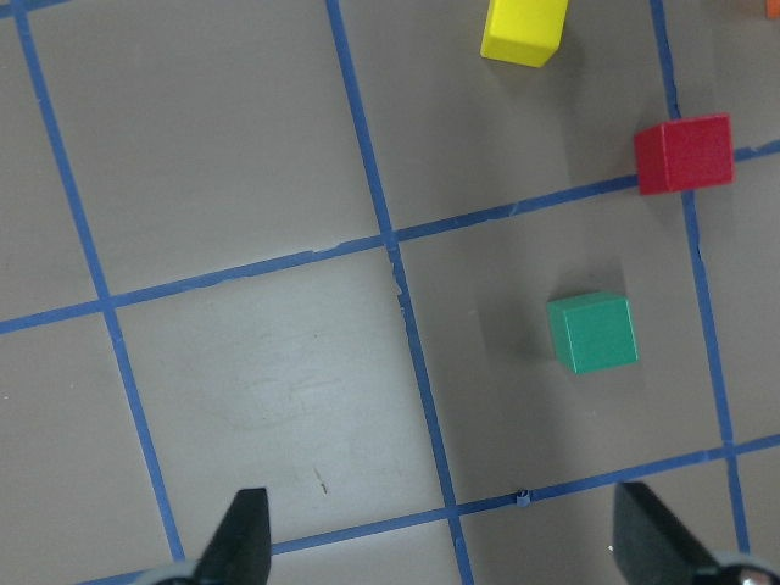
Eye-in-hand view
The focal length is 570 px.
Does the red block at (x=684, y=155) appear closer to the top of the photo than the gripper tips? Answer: Yes
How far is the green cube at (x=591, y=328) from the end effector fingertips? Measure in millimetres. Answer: 288 mm
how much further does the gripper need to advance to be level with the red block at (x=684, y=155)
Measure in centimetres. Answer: 25.8 cm
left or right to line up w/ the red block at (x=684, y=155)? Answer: Right
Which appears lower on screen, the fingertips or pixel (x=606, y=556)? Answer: Pixel (x=606, y=556)
